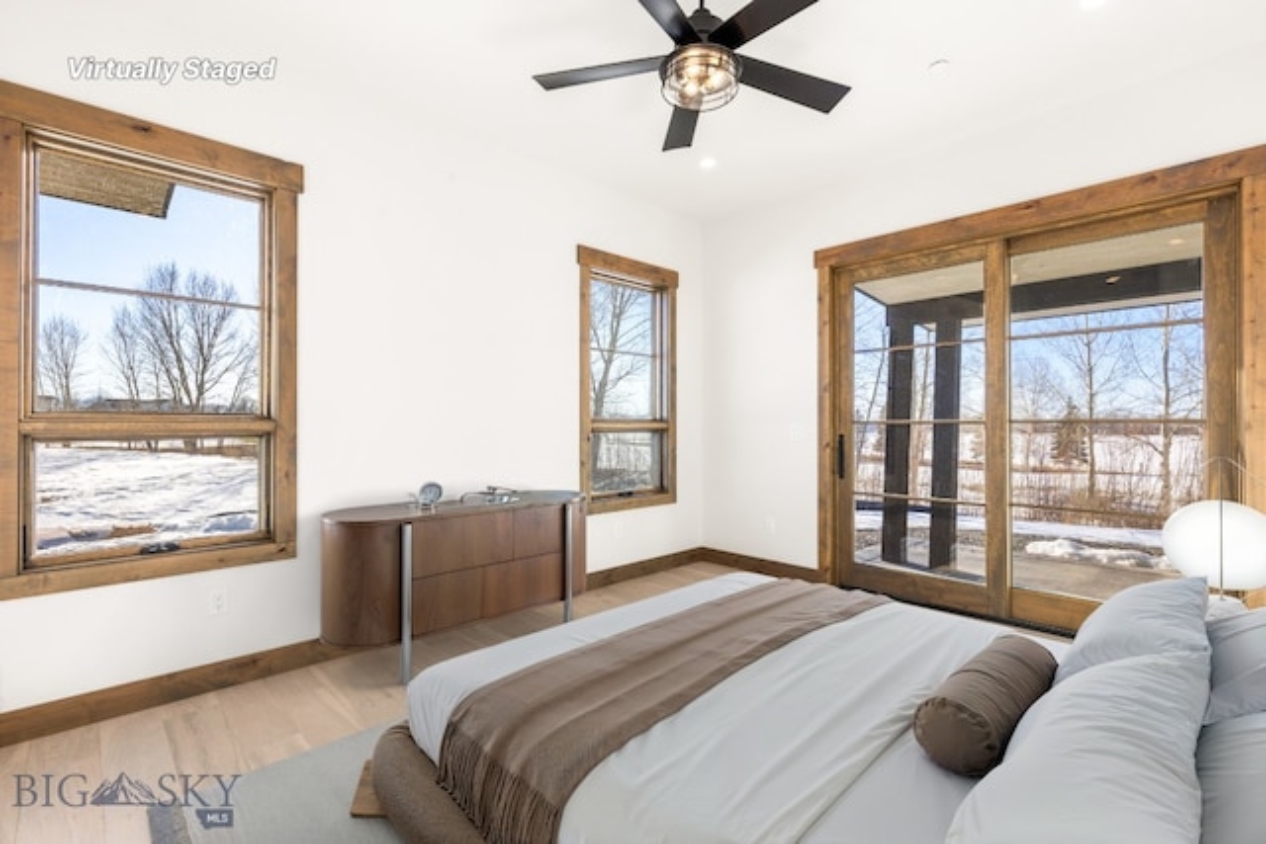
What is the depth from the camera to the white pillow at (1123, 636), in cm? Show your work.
Edge pixels: (1058, 667), (1209, 641)
Real size across the line of sight: about 35.9 cm
Size in the image = sqrt((1209 - 1058)^2 + (667 - 641)^2) = 153 px
Focal length: about 590 px
Depth = focal length * real size / size in the image = 590 * 35.9 / 153 = 138.4 cm
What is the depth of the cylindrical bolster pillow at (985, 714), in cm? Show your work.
Edge pixels: (931, 762), (1048, 648)
Real size across the line of sight: about 33.2 cm
Size in the image = sqrt((1048 - 931)^2 + (762 - 648)^2) = 163 px
Depth = focal length * real size / size in the image = 590 * 33.2 / 163 = 120.2 cm
